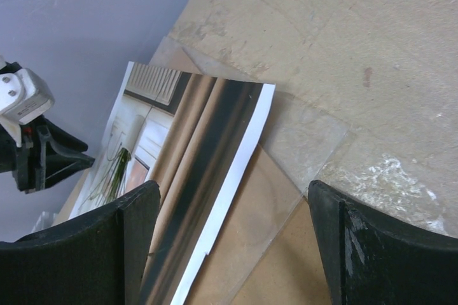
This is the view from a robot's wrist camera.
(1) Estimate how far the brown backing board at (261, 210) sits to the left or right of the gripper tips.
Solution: Right by 1.7 centimeters
